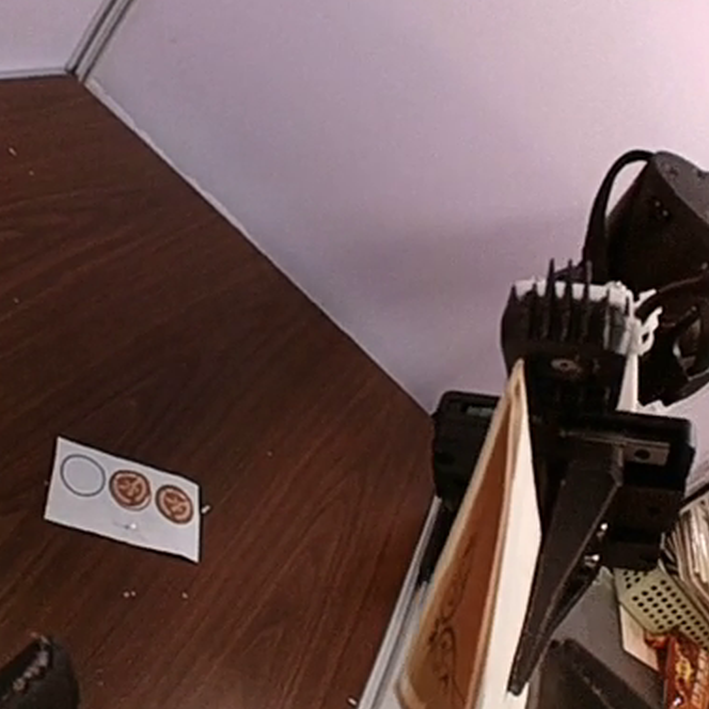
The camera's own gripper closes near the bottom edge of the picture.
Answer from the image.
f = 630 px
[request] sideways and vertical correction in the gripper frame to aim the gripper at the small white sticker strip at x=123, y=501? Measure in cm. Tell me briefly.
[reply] It's 12.6cm to the left and 17.8cm down.
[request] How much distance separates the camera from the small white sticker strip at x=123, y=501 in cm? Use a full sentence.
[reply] Relative to the camera, the small white sticker strip at x=123, y=501 sits at a depth of 41.7cm.
